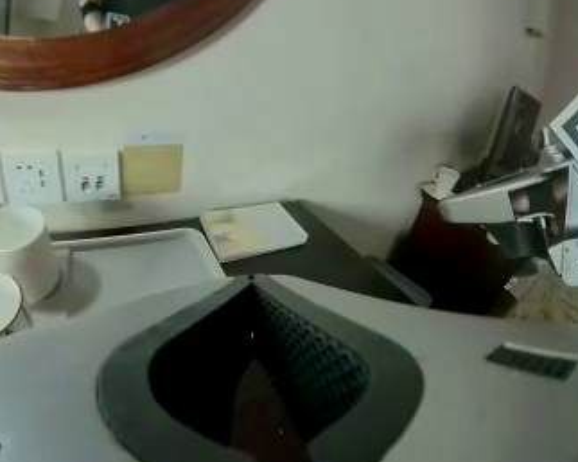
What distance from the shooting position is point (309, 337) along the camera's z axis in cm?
8.4

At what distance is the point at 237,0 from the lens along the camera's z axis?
11.72 inches

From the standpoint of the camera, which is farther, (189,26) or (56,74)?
(189,26)

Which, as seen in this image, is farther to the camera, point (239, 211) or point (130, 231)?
point (239, 211)

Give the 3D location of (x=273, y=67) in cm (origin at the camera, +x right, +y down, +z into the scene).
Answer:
(-2.2, -28.9, 42.3)

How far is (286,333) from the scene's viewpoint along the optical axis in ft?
0.308

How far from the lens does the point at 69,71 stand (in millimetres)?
236

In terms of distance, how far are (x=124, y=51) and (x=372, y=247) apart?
102.7cm

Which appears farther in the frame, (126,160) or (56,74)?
(126,160)

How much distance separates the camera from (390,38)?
53.9cm

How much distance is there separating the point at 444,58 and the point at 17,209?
1.117 meters

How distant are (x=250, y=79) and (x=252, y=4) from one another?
132 mm

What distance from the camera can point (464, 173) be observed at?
1280mm

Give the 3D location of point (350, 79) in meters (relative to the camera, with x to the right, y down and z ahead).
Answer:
(0.150, -0.330, 0.542)

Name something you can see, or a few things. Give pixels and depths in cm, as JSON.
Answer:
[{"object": "back cup", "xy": [18, 248], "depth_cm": 20.7}]

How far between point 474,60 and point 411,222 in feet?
2.429

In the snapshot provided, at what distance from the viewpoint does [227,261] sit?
0.442m

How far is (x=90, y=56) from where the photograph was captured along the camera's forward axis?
24.1 cm
